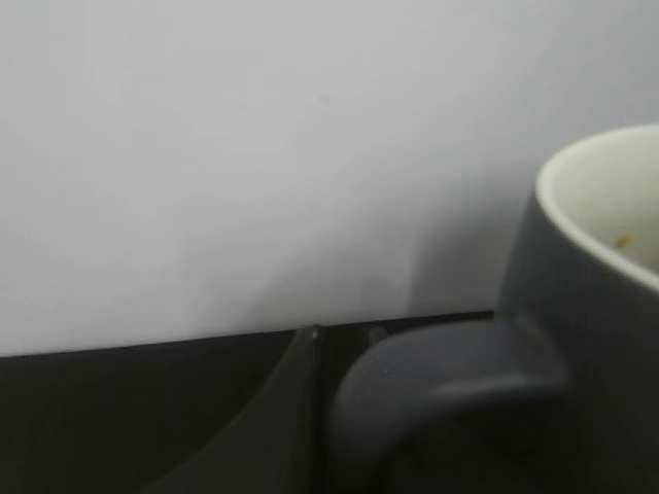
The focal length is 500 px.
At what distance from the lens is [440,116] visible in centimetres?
15.2

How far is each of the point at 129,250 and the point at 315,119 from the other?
0.247ft

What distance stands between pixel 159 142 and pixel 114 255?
0.044 metres

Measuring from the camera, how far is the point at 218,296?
179 millimetres

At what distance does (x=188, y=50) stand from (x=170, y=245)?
2.44 inches

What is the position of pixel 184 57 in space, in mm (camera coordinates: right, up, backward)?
(-40, 48, -140)

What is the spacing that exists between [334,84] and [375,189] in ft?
0.118

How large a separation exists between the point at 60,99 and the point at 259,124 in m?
0.056

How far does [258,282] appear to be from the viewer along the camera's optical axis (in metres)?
0.178

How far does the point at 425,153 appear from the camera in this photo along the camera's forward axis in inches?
6.21

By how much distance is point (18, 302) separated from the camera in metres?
0.176

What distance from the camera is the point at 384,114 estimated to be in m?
0.149

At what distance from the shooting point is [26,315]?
0.587ft

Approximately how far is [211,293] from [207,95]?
70mm

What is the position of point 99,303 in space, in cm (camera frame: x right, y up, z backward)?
(-8.0, -2.5, -17.8)

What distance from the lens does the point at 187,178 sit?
156mm

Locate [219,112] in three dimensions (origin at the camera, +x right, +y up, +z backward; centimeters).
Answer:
(-3.2, 3.4, -14.7)

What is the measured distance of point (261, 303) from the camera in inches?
7.18
